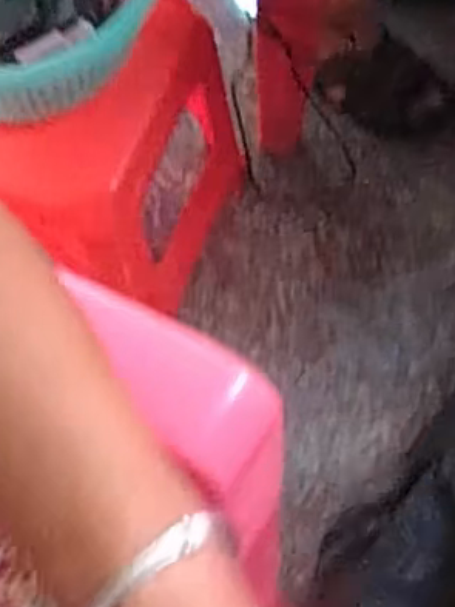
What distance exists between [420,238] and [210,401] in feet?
2.128

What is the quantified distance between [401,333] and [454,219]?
5.54 inches

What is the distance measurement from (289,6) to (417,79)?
18.3 cm

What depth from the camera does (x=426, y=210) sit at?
0.978 m

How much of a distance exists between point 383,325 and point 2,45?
48.3cm

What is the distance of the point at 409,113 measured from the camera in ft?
3.384

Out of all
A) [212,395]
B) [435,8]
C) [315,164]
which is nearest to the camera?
[212,395]

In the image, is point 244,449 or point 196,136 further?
point 196,136

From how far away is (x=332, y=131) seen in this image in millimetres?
1029

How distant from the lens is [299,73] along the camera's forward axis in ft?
3.212

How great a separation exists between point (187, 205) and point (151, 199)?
0.134 feet

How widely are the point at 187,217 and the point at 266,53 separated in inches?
9.38

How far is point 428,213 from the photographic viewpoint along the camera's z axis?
97.8 centimetres

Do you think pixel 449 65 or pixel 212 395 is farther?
pixel 449 65

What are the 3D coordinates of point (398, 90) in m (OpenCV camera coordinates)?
(0.192, -0.239, 1.005)

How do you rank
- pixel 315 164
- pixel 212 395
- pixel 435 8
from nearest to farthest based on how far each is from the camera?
1. pixel 212 395
2. pixel 435 8
3. pixel 315 164

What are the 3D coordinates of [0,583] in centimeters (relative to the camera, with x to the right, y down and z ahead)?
(-9.3, 11.5, 35.8)

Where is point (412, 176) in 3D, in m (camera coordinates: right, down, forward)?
(0.206, -0.141, 0.993)

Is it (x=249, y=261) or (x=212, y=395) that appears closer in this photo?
(x=212, y=395)

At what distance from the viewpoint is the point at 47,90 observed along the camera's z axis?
0.621 metres

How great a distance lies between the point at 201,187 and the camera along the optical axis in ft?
3.312

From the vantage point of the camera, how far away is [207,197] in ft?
3.307

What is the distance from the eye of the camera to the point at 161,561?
22.0 cm
